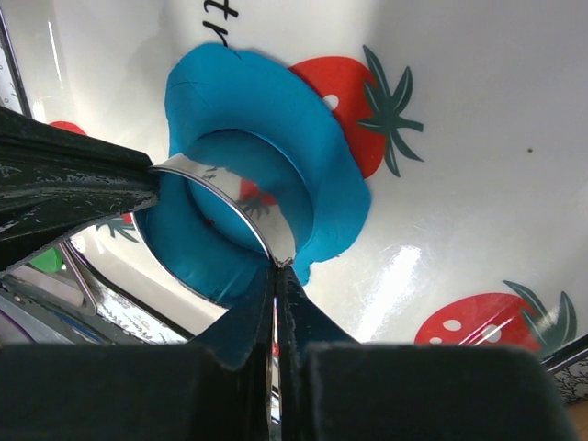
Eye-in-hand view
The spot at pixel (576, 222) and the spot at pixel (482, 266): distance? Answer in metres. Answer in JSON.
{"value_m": 0.034}

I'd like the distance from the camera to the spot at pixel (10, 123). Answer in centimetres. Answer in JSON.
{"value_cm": 10.9}

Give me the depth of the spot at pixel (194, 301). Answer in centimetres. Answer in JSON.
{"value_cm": 27.0}

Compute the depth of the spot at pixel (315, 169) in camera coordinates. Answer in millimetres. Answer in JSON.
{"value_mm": 155}

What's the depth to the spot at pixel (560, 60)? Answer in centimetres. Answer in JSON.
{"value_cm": 10.2}

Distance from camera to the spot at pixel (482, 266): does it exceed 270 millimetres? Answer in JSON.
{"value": false}

